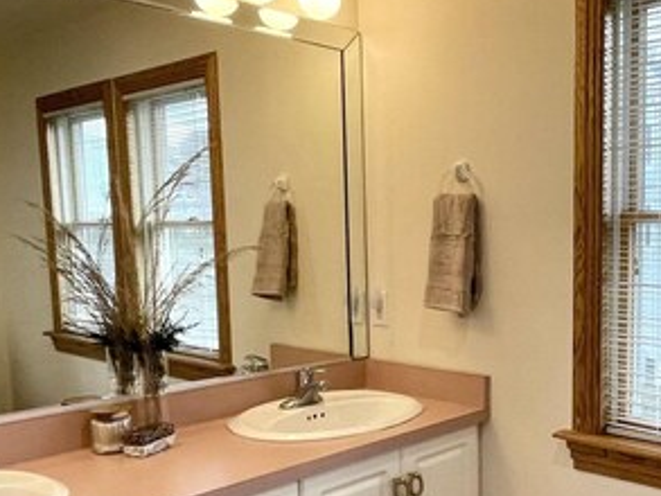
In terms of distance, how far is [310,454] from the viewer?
6.16 ft

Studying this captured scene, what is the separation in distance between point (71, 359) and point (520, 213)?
4.22ft

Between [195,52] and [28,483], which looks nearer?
[28,483]

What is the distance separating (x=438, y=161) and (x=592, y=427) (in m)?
0.91

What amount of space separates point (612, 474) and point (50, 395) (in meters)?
1.49

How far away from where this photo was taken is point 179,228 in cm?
226

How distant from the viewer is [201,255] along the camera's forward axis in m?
2.32

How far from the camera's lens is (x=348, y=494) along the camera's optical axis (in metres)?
1.96

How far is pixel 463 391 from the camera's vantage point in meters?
2.46

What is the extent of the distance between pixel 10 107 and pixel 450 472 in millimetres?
1515

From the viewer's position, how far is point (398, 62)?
2629 millimetres

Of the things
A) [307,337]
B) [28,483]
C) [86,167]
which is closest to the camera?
[28,483]

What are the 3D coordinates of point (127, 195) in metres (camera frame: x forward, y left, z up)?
(2.14, 0.53, 0.13)

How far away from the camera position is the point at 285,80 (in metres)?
2.53

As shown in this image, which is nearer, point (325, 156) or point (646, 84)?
point (646, 84)

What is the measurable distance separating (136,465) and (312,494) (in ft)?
1.37

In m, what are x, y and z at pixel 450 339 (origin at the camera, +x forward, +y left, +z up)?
(2.52, -0.37, -0.29)

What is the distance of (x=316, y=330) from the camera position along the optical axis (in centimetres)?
261

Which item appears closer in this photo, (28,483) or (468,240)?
(28,483)

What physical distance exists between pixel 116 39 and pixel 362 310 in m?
1.16

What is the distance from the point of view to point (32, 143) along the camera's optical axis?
1.94 metres

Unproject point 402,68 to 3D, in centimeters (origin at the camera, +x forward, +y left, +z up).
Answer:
(262, -22, 55)

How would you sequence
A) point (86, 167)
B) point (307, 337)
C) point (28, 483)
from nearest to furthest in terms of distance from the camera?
point (28, 483) < point (86, 167) < point (307, 337)
